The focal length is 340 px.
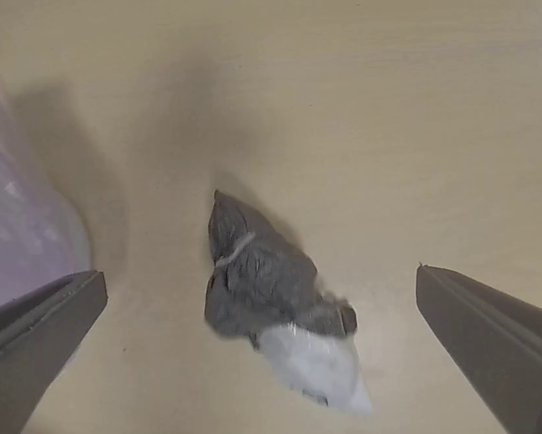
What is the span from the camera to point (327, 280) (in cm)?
36.6

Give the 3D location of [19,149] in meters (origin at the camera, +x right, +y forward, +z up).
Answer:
(-0.211, 0.240, 0.043)

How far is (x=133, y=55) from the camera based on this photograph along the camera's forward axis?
0.382 meters

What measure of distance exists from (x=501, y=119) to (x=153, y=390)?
513 mm

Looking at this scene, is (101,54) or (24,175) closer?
(24,175)

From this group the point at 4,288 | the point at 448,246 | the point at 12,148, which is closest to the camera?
the point at 4,288

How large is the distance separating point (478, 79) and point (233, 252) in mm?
363

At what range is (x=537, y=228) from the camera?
1.184 ft

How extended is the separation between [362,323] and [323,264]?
7.6 cm

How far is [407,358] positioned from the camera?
361 mm

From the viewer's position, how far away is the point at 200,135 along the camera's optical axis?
0.376 m

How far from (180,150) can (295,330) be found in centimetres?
22.5

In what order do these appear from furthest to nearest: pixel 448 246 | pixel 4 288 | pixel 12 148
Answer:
pixel 448 246 → pixel 12 148 → pixel 4 288

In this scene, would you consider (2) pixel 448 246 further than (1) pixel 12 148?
Yes

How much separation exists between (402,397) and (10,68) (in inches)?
26.11

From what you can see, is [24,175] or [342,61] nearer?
[24,175]

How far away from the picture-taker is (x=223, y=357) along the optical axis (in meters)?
0.367

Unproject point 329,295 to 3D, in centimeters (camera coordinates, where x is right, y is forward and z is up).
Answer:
(6.1, 36.6, -8.3)

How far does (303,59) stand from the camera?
1.230ft

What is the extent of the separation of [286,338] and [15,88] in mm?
474

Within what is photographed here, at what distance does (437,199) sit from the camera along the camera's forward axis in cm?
36.6

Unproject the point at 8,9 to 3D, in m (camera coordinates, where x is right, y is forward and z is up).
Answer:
(-0.442, 0.393, 0.310)

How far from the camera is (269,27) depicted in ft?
1.241
